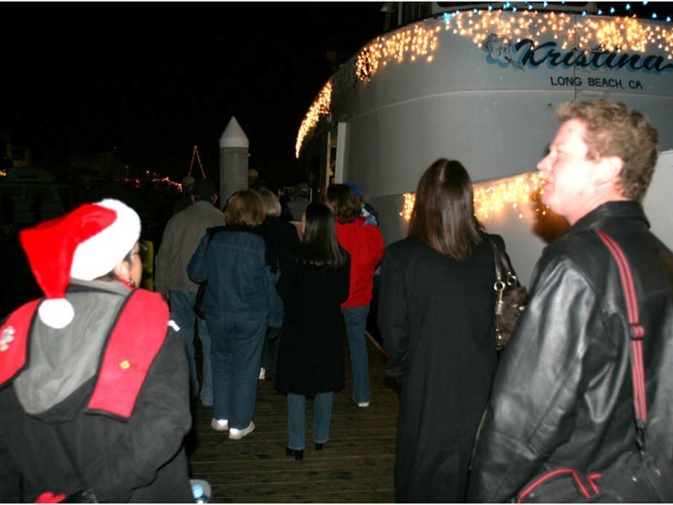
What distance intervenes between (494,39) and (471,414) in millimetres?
6186

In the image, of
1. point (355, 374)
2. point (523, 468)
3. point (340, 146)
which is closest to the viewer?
point (523, 468)

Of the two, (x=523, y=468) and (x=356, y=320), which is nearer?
(x=523, y=468)

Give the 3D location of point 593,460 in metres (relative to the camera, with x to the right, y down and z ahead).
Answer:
(0.74, 0.59, 1.61)

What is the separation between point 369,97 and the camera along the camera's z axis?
368 inches

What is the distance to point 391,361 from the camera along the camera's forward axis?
2.91 m

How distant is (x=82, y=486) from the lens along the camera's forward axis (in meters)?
1.83

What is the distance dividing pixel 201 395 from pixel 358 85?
622 cm

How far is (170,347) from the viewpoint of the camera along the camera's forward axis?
6.15ft

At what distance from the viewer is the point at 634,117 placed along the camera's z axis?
67.4 inches

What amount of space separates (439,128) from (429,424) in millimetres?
5867

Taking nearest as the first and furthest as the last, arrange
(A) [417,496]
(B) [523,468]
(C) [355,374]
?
(B) [523,468] < (A) [417,496] < (C) [355,374]

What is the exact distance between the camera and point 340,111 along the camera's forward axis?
1118 centimetres

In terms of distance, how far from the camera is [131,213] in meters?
2.05

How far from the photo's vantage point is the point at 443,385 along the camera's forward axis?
108 inches

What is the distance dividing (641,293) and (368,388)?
169 inches

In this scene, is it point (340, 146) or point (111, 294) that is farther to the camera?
point (340, 146)

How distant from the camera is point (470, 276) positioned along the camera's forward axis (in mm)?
2780

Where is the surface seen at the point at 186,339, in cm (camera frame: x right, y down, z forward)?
(-143, 84, 546)

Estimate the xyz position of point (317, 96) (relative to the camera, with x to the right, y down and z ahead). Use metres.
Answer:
(-0.51, -4.13, 15.00)

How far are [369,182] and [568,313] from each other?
811 centimetres

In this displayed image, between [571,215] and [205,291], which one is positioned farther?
[205,291]

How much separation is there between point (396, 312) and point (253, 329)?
82.2 inches
